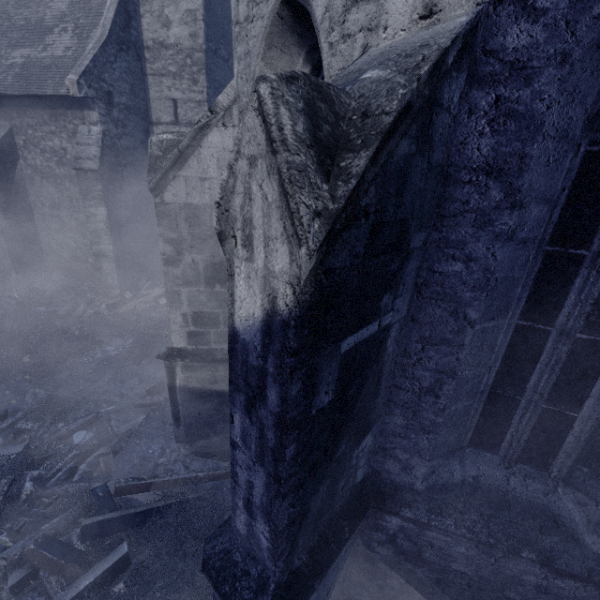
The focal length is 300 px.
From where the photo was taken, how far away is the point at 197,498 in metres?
4.79

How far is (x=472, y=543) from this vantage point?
8.51 feet

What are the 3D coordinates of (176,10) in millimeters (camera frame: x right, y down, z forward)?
(-4167, -9776, 10141)

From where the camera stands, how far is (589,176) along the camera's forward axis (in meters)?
1.88

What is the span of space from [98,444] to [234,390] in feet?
18.1

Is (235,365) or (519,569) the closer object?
(235,365)

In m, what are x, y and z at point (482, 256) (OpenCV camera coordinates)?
(1.19, -0.29, 1.96)

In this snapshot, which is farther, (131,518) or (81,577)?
(131,518)

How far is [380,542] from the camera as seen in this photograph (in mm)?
2957

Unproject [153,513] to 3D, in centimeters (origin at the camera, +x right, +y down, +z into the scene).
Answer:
(-214, 312, 438)

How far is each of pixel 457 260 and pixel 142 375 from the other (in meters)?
7.91

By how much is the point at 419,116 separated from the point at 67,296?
13.3 metres

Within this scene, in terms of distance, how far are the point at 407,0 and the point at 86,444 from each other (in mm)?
7631

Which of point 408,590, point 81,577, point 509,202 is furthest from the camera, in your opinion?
point 81,577

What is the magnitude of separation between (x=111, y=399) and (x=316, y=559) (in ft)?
21.0

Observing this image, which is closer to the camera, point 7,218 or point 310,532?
point 310,532

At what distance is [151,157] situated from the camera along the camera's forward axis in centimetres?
375

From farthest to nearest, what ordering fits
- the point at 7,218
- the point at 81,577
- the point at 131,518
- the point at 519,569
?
the point at 7,218
the point at 131,518
the point at 81,577
the point at 519,569

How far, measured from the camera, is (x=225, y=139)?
3664 millimetres

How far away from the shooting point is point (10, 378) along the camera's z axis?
7.10 m

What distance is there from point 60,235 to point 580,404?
15973mm

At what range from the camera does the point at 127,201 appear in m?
11.4

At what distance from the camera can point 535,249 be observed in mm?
2051
